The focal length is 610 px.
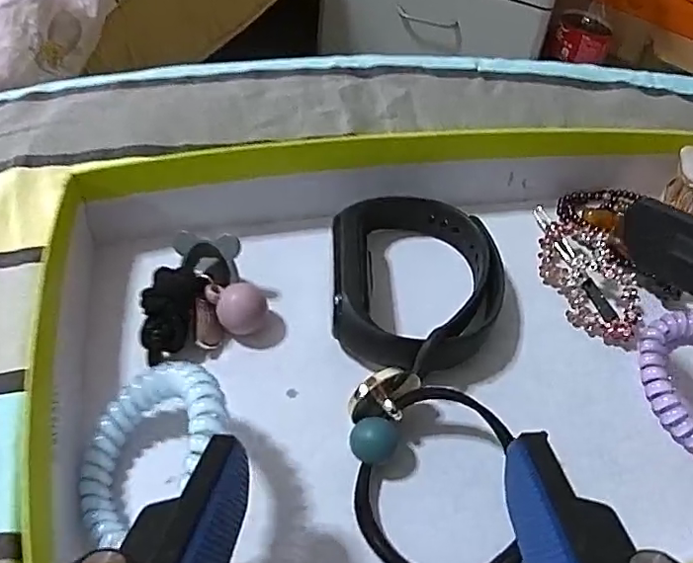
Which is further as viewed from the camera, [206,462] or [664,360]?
[664,360]

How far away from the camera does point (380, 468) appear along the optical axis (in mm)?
158

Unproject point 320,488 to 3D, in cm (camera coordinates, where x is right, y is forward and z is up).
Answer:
(-0.7, 15.3, -5.4)

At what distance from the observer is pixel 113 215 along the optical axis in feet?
0.626

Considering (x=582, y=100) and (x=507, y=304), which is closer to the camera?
(x=507, y=304)

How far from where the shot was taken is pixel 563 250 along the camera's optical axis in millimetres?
206

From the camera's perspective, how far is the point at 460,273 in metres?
0.202

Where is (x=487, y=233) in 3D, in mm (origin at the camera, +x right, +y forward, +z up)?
(46, 194, 16)

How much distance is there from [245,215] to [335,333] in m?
0.057

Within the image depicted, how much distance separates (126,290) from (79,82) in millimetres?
139

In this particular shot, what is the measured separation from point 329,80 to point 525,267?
0.422 ft

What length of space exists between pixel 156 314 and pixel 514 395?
107mm

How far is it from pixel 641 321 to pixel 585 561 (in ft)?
0.452

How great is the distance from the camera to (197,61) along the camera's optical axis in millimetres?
750

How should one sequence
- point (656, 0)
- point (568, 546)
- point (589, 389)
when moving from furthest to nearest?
point (656, 0) → point (589, 389) → point (568, 546)

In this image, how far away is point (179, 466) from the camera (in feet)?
0.504

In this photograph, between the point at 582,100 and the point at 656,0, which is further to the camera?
the point at 656,0

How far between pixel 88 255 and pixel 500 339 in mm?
136

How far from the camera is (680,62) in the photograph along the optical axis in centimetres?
95.7

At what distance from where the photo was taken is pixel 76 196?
0.589 feet

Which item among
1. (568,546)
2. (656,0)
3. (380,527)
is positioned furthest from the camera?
(656,0)

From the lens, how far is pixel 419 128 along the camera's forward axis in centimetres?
25.4

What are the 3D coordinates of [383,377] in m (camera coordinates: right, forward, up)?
(0.009, 0.157, -0.025)
